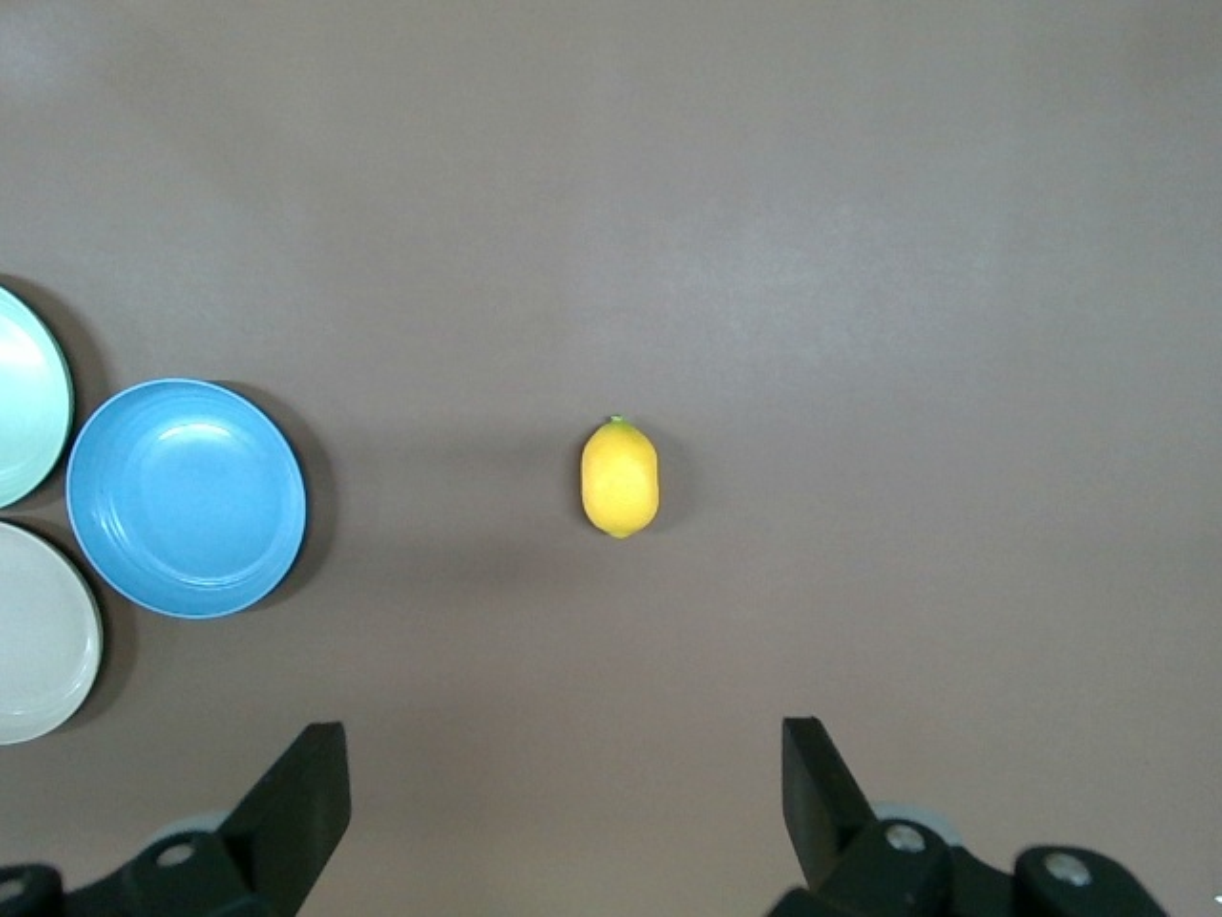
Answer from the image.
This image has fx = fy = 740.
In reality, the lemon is 2.3 inches wide.
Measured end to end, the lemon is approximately 3.6 inches.
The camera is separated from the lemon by 21.1 inches.
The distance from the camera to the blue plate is 24.2 inches.
